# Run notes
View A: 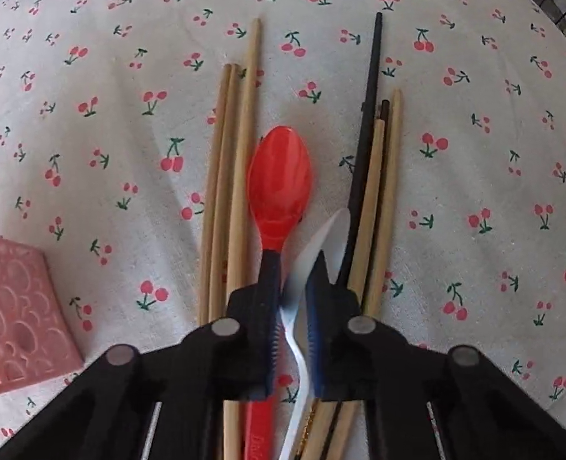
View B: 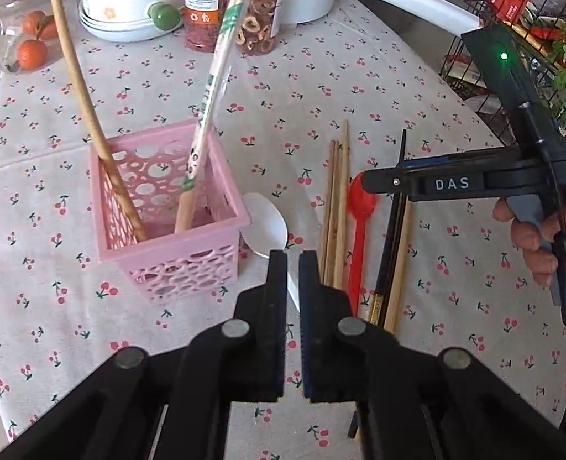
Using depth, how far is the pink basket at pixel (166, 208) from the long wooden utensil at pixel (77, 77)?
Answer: Just about 124 mm.
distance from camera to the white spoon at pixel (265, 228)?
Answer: Depth: 275 mm.
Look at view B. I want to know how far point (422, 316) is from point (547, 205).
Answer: About 138 mm, straight-line.
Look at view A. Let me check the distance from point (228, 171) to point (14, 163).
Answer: Around 137 mm.
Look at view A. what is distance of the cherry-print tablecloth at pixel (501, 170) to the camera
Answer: Its depth is about 147 mm.
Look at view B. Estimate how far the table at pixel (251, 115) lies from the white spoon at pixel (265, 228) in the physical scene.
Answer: Just about 126 mm.
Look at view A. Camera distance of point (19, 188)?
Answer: Point (19, 188) sits about 153 mm away.
